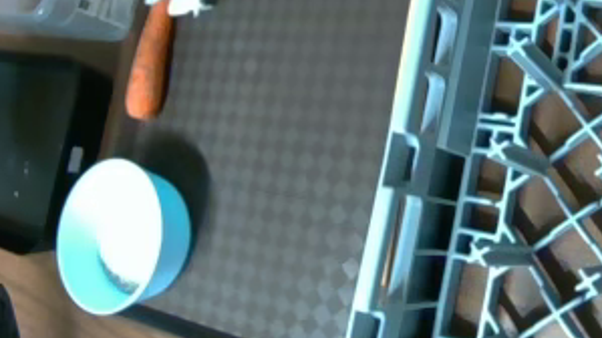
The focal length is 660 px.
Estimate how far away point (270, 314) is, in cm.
47.7
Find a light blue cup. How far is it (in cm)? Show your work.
Position in the image: (125, 222)
Edge pixels: (85, 311), (153, 176)
Size in pixels = sqrt((153 - 85)^2 + (311 - 176)^2) = 151 px
Physical size: about 12.6 cm
Depth = focal length * physical size / size in pixels = 660 * 12.6 / 151 = 55.1 cm
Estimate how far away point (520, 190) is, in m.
0.40
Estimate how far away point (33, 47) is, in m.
0.70
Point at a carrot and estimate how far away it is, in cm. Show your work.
Position in the image: (143, 93)
Edge pixels: (141, 116), (160, 1)
Size in pixels = sqrt((160 - 141)^2 + (116 - 1)^2) = 117 px
Physical size: about 10.5 cm
Depth = focal length * physical size / size in pixels = 660 * 10.5 / 117 = 59.2 cm
